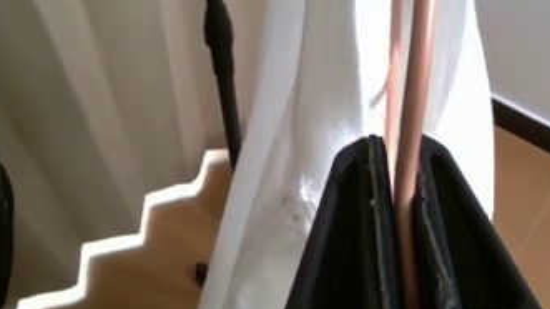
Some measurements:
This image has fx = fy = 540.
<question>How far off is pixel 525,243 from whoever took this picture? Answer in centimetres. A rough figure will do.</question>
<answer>It's roughly 135 centimetres from the lens.</answer>
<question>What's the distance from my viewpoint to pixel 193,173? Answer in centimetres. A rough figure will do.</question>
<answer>149 centimetres from the camera.</answer>
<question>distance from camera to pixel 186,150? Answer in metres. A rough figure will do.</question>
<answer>Around 1.42 metres.</answer>
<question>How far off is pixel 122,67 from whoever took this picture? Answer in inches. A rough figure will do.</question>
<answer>I'd say 46 inches.</answer>
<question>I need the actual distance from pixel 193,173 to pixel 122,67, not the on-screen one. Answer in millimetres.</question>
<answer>Around 411 millimetres.</answer>
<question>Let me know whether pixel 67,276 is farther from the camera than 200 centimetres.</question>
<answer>No.</answer>
